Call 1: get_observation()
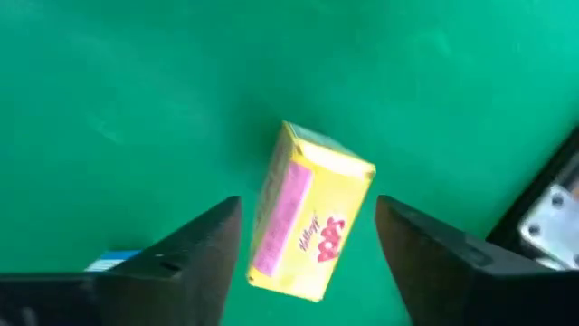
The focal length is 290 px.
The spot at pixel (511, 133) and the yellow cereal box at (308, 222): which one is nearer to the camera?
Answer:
the yellow cereal box at (308, 222)
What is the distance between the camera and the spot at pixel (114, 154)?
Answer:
10.0 in
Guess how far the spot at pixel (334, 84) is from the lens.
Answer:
9.6 in
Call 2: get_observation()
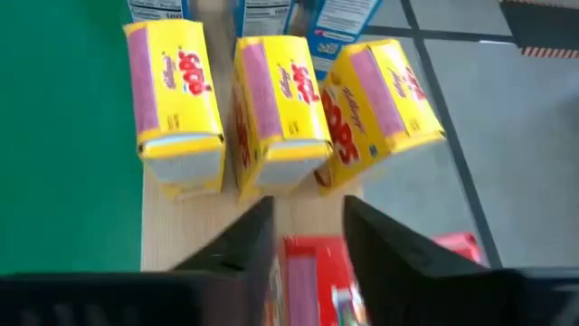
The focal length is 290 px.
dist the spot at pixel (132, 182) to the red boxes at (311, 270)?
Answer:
13.0 in
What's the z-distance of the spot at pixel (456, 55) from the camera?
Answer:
70.7 in
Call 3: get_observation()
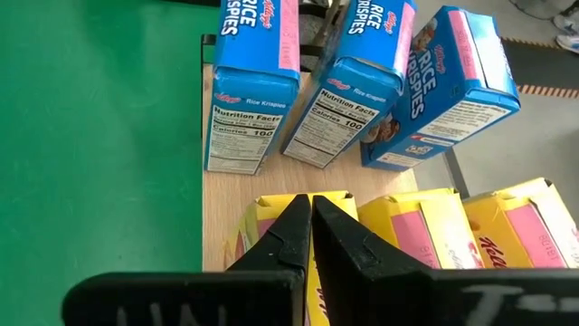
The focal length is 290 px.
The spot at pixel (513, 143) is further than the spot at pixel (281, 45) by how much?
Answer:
64.2 in
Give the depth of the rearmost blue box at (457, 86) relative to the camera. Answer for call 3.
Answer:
6.8 in
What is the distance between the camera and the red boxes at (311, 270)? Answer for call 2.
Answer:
5.1 in
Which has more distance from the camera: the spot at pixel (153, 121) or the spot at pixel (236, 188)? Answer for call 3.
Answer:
the spot at pixel (153, 121)
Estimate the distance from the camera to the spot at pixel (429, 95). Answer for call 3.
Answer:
7.7 in
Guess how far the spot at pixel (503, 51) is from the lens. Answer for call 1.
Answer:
9.4 in
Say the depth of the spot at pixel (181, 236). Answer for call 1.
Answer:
2.9 in
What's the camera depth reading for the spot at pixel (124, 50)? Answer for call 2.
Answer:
17.3 in
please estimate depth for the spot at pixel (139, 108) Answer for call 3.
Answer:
15.4 in
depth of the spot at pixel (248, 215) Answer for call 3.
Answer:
4.8 in
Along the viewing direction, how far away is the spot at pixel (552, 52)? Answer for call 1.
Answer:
9.4 in
